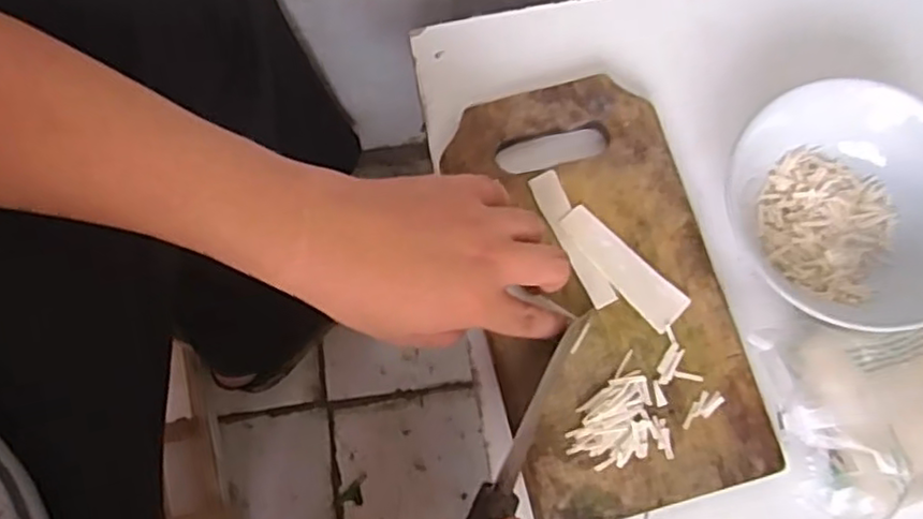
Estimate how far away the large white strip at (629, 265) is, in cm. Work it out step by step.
Opposite edges: (569, 211), (677, 319)
Actual size: about 9.9 cm
Size in the image = sqrt((677 - 569)^2 + (319 - 211)^2) = 153 px
Focal length: about 710 px
Distance from the camera = focal length * actual size / size in the image = 710 * 9.9 / 153 = 45.9 cm
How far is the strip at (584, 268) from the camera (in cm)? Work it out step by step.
Opposite edges: (539, 174), (605, 307)
Actual size: about 9.7 cm
Size in the image = sqrt((605 - 539)^2 + (307 - 174)^2) = 148 px
Distance from the camera = focal length * actual size / size in the image = 710 * 9.7 / 148 = 46.5 cm
